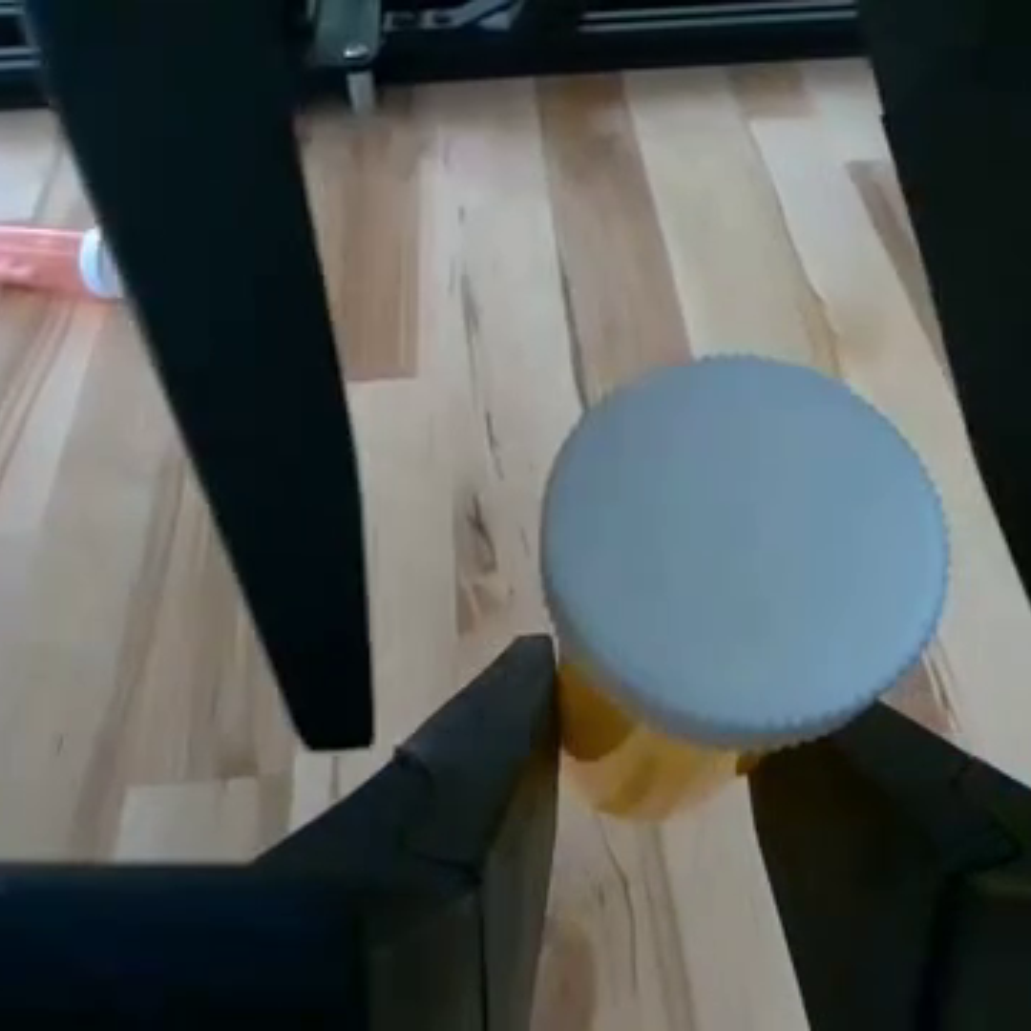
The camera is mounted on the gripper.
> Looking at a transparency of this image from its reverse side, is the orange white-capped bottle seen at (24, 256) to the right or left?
right
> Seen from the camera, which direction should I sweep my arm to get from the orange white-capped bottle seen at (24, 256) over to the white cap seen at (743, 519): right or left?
right
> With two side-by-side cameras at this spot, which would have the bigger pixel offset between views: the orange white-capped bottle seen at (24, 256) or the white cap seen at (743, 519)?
the white cap
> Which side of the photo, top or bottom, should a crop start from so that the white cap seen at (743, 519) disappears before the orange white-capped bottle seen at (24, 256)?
bottom
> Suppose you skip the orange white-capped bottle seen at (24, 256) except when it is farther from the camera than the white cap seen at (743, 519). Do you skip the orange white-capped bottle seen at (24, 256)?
no
